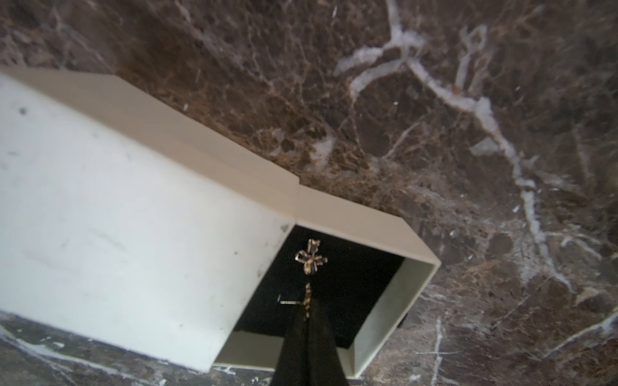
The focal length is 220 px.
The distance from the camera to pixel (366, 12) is 0.078 m.
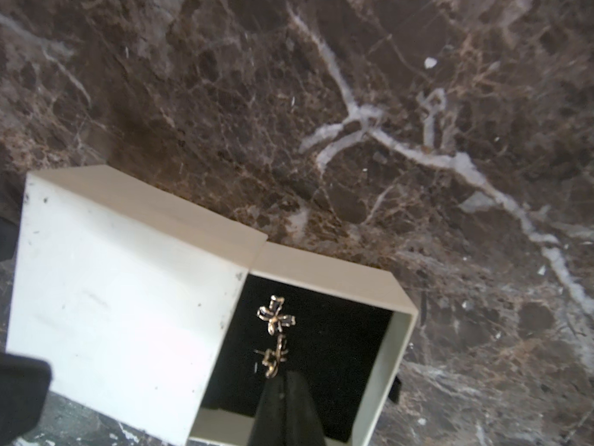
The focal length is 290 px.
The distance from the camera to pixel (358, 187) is 0.125 m.
